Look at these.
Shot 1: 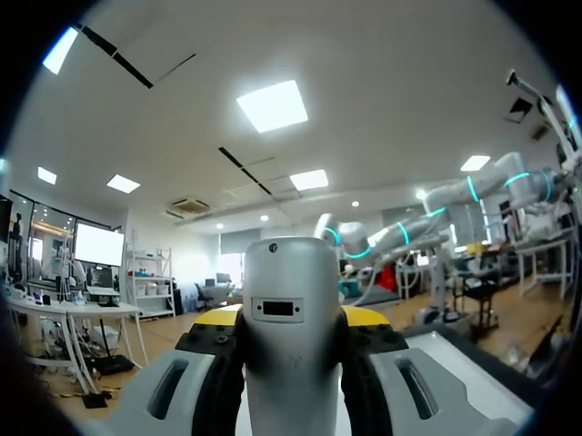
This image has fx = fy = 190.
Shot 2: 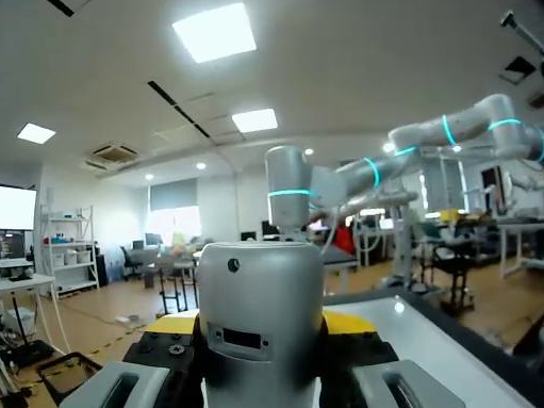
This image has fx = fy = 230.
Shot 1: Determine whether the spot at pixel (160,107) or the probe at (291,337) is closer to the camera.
The probe at (291,337)
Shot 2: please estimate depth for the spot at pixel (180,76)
1.98 m
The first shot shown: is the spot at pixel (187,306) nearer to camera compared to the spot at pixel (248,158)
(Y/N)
N
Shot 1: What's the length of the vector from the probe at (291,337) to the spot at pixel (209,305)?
6.02 m
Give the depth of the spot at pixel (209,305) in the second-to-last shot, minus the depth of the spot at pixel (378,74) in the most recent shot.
2.83 m
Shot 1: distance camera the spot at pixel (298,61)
1.21 m
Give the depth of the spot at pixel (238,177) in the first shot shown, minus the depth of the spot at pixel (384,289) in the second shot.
2.42 m
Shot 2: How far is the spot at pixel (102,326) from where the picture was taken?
1.80 m
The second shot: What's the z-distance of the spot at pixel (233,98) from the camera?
2.63 m
